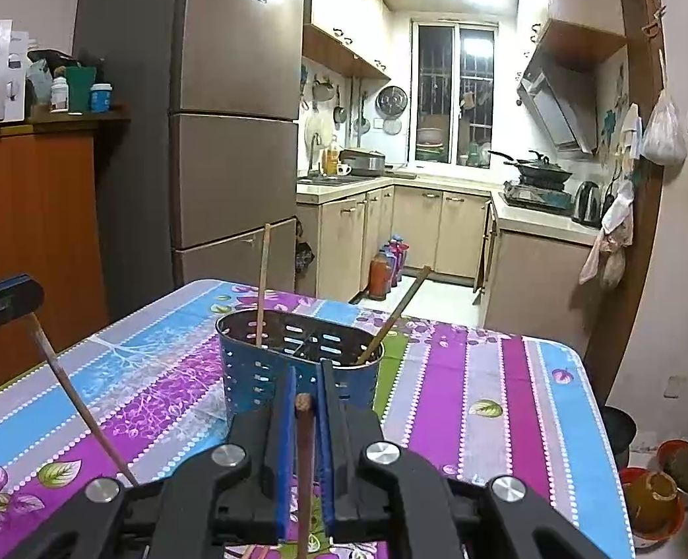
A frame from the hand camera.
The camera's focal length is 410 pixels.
Query: Report the depth value at the spot at pixel column 435, row 312.
Result: 2.66 metres
Query: What distance separates the spot at pixel column 450, row 400 from the camera?
Result: 0.49 metres
Query: What's the depth to the spot at pixel column 382, row 107?
Result: 3.34 metres
Query: Camera distance of the spot at pixel column 493, row 305?
Result: 1.67 metres
Query: what is distance between the spot at pixel column 435, row 312 and the spot at pixel column 493, row 305
Result: 0.99 metres
Query: Compare the spot at pixel column 218, row 504 with the spot at pixel column 433, row 65: which one is closer to the camera?
Result: the spot at pixel column 218, row 504
Query: What's the range from the camera to the spot at pixel column 386, row 59?
Result: 3.03 metres
Query: In three-dimensional space, how far apart are the spot at pixel column 433, row 65 and the spot at pixel column 218, row 504?
Result: 3.80 metres
